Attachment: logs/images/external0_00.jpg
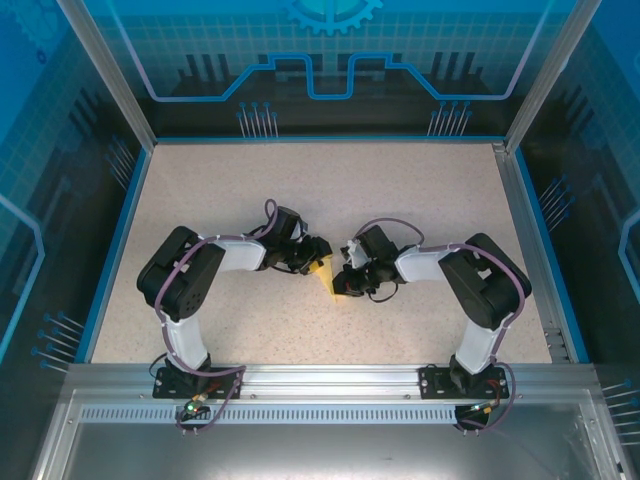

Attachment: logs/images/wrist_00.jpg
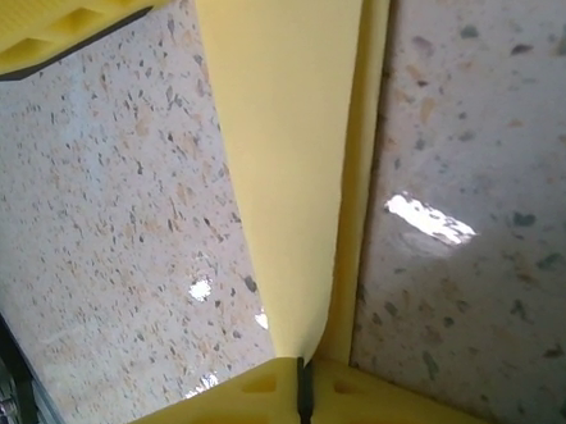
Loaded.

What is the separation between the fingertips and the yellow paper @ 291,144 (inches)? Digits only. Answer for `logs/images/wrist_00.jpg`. 1.8
